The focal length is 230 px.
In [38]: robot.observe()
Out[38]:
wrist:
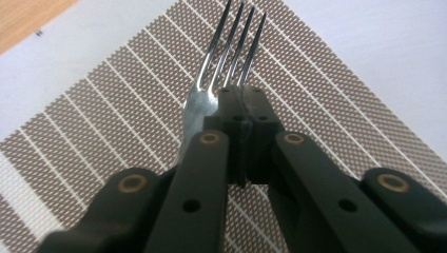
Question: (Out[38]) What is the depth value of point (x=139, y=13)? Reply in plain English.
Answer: Point (x=139, y=13) has a depth from the camera of 5 in.

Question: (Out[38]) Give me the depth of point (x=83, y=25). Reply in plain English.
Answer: The distance between the lens and point (x=83, y=25) is 5 in.

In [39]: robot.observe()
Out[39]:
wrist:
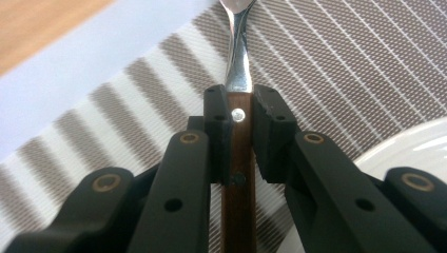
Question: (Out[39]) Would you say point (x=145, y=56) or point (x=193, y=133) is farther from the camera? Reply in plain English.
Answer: When point (x=145, y=56) and point (x=193, y=133) are compared by camera distance, the farther is point (x=145, y=56).

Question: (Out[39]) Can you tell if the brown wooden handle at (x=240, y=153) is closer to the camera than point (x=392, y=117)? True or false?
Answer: true

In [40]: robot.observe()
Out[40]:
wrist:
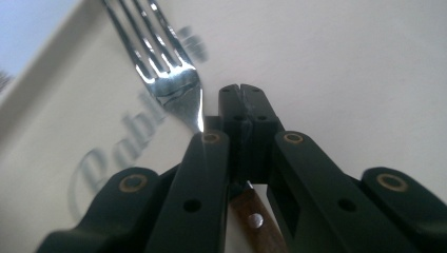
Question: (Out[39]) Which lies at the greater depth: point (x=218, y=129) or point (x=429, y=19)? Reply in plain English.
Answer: Between point (x=218, y=129) and point (x=429, y=19), the more distant from the lens is point (x=429, y=19).

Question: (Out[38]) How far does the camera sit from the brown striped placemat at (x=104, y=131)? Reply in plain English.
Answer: The z-distance from the camera to the brown striped placemat at (x=104, y=131) is 4 in.

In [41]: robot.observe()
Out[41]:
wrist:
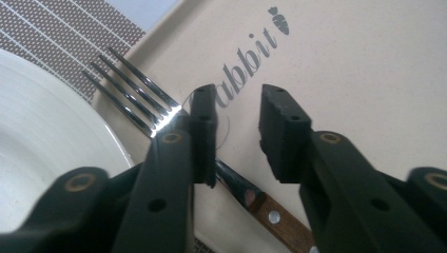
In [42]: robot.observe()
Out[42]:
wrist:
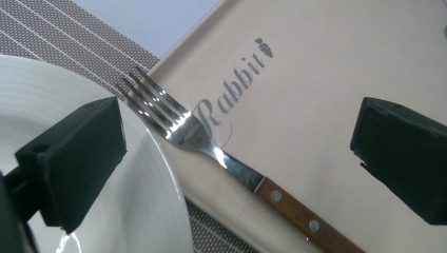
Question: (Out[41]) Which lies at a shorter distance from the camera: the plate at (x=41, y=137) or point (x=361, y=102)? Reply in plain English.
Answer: Of point (x=361, y=102) and the plate at (x=41, y=137), the one nearer the lens is the plate at (x=41, y=137).

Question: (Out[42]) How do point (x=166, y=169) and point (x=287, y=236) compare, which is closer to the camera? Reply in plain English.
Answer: Between point (x=166, y=169) and point (x=287, y=236), the one closer to the camera is point (x=166, y=169).

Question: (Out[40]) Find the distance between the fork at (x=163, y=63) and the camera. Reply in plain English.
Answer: The depth at the fork at (x=163, y=63) is 4 in.

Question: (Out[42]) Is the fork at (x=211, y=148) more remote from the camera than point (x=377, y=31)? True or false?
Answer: false

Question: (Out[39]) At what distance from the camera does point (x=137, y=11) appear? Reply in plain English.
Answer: The distance from the camera to point (x=137, y=11) is 5 in.

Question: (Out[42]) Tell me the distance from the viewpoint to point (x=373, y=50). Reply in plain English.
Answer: The estimated depth of point (x=373, y=50) from the camera is 8 in.

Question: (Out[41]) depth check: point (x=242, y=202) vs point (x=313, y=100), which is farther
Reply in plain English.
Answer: Of the two, point (x=242, y=202) and point (x=313, y=100), the farther is point (x=313, y=100).

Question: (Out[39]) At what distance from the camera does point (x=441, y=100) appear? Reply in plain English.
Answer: From where the picture was taken, point (x=441, y=100) is about 5 in away.

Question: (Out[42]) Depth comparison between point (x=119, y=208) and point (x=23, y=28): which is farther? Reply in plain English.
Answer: Ranking point (x=119, y=208) and point (x=23, y=28) by depth, the farther comes out as point (x=23, y=28).

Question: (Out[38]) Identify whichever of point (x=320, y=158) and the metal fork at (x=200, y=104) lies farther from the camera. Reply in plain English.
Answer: Depth comparison of point (x=320, y=158) and the metal fork at (x=200, y=104): the farther is the metal fork at (x=200, y=104).

